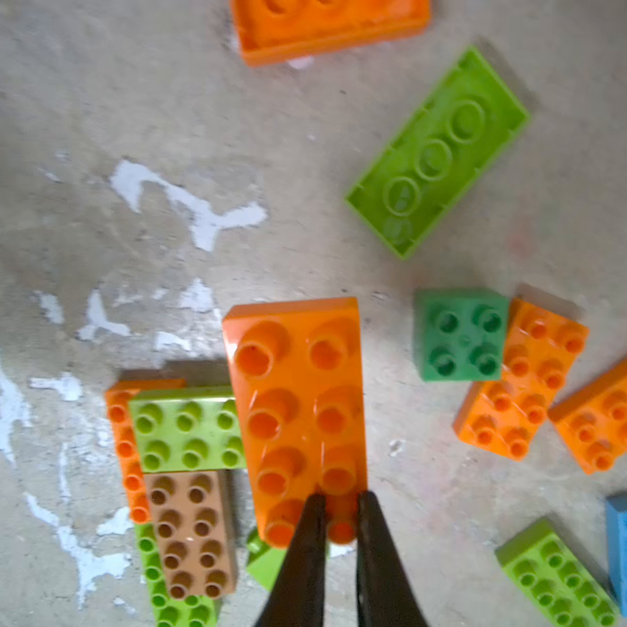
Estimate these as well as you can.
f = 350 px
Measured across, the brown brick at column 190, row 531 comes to 3.2 centimetres.
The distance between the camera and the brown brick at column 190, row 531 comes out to 15.5 centimetres.
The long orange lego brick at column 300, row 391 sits 8.5 centimetres from the camera.
